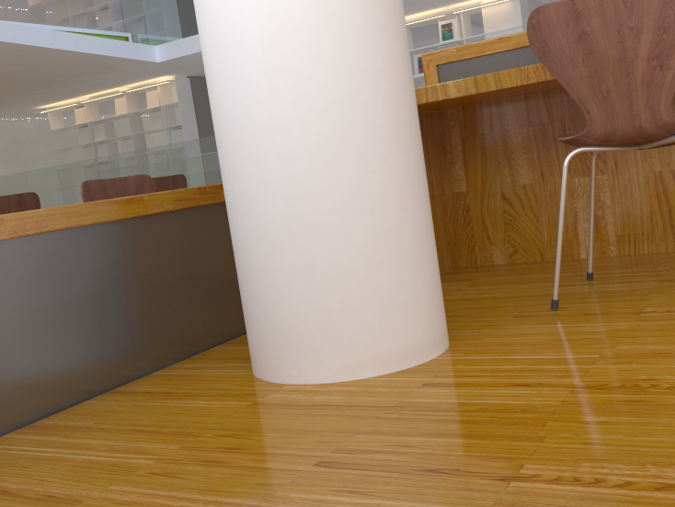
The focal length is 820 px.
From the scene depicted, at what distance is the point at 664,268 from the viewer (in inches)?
89.1

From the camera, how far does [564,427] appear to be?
114 centimetres

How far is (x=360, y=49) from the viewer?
5.00 feet

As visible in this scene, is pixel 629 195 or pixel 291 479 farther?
pixel 629 195

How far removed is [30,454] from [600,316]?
1186mm

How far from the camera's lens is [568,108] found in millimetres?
2602

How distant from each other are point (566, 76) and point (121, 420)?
120 cm

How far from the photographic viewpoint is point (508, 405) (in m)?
1.28

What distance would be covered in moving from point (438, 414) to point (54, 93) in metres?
12.1

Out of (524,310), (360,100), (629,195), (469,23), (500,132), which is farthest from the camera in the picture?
(469,23)

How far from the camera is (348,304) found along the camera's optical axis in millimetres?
1547

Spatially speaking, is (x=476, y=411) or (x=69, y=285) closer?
(x=476, y=411)

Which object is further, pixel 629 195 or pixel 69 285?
pixel 629 195

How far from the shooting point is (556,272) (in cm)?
191

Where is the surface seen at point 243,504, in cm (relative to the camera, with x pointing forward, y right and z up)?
(104, -12, -32)

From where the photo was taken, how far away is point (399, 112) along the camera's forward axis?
1.59 metres

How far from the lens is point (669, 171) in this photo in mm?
2487

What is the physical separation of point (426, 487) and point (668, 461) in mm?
290

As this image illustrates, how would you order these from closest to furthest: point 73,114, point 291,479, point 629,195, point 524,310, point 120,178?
point 291,479 < point 524,310 < point 629,195 < point 120,178 < point 73,114

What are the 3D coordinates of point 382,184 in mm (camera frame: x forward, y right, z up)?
(1554, 85, 131)

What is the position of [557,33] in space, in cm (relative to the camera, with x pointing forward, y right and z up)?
(182, 49, 49)

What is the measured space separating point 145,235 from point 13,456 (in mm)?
663

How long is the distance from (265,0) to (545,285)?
1.18 meters
